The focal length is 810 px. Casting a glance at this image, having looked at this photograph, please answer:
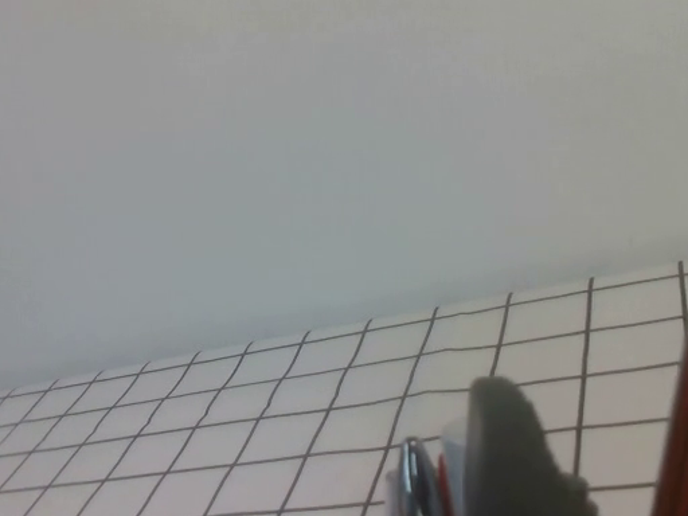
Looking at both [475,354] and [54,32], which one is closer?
[475,354]

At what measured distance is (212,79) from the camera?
507mm

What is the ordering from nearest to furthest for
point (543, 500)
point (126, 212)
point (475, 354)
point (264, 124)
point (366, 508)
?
point (543, 500)
point (366, 508)
point (475, 354)
point (264, 124)
point (126, 212)

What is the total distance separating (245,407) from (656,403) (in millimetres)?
252

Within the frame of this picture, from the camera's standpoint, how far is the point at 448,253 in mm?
519

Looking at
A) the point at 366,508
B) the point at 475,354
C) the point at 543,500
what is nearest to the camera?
the point at 543,500

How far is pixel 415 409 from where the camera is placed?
0.444m

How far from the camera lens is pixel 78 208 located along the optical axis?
594mm

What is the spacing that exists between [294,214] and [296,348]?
0.097 m

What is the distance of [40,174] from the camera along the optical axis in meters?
0.588

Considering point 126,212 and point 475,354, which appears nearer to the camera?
point 475,354

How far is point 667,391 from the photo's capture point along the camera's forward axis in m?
0.382

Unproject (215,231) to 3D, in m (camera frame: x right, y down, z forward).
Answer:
(-0.090, -0.018, 0.567)

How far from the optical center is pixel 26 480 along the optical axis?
0.550 meters

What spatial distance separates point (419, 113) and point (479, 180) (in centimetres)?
5.4

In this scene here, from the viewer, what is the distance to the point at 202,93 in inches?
20.26

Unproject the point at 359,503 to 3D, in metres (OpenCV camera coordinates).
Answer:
(0.007, 0.118, 0.389)

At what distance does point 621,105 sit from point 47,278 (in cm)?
44.2

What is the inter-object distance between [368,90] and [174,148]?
14.4 cm

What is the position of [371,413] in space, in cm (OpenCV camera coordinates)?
(1.5, 8.7, 45.5)

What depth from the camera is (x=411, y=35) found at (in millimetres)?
456

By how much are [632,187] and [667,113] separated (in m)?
0.045

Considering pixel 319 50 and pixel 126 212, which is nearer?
pixel 319 50
